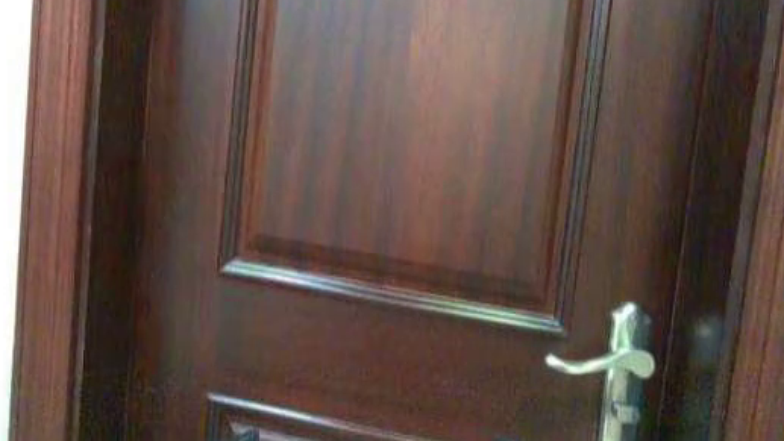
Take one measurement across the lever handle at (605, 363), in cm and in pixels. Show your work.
Real span: about 11.5 cm
Endpoints: (546, 363), (654, 363)
Span in the image = 654 - 546 = 108 px
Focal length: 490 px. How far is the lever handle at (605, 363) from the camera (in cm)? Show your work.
Depth = focal length * real span / span in the image = 490 * 11.5 / 108 = 52.2 cm
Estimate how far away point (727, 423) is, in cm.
47.4
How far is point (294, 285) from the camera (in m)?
0.621
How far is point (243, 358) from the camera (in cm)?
62.9
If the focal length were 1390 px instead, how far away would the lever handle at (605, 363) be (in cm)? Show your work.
Depth = focal length * real span / span in the image = 1390 * 11.5 / 108 = 148.0 cm
